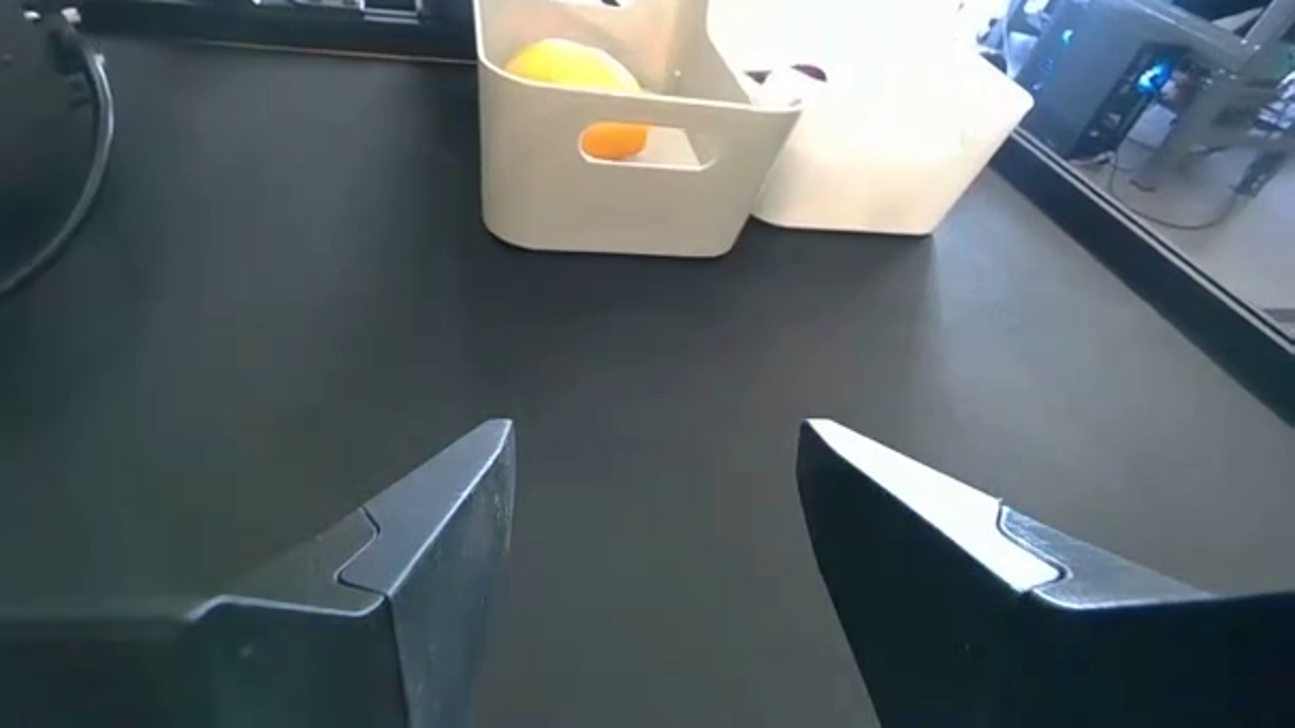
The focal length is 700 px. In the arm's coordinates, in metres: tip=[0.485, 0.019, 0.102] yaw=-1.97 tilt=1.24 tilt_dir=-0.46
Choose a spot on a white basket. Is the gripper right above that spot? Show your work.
White basket: at (658, 206)
Going straight down, the gripper lands: below the picture
Offset right in the picture ≈ 0.022 m
Offset up in the picture ≈ 0.205 m
Picture right, in the arm's axes = (cos(yaw), sin(yaw)) = (cos(-1.97), sin(-1.97)) = (-0.389, -0.921)
Picture up, in the arm's axes = (-sin(yaw), cos(yaw)) = (0.921, -0.389)
Move = offset right × picture right + offset up × picture up = 0.022 × (-0.389, -0.921) + 0.205 × (0.921, -0.389) = (0.180, -0.100) m
Target = tip + move = (0.485, 0.019) + (0.180, -0.100) = (0.665, -0.081) m
Length of the move = √(0.180² + (-0.100)²) = 0.206 m
Lined up (within 0.02 m)? 0.206 ≥ 0.02, so no
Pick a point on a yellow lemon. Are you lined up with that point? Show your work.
Yellow lemon: at (557, 62)
Going straight down, the gripper lands: below the picture
Offset right in the picture ≈ -0.031 m
Offset up in the picture ≈ 0.268 m
Picture right, in the arm's axes = (cos(yaw), sin(yaw)) = (cos(-1.97), sin(-1.97)) = (-0.389, -0.921)
Picture up, in the arm's axes = (-sin(yaw), cos(yaw)) = (0.921, -0.389)
Move = offset right × picture right + offset up × picture up = -0.031 × (-0.389, -0.921) + 0.268 × (0.921, -0.389) = (0.259, -0.076) m
Target = tip + move = (0.485, 0.019) + (0.259, -0.076) = (0.744, -0.057) m
Length of the move = √(0.259² + (-0.076)²) = 0.270 m
Lined up (within 0.02 m)? 0.270 ≥ 0.02, so no
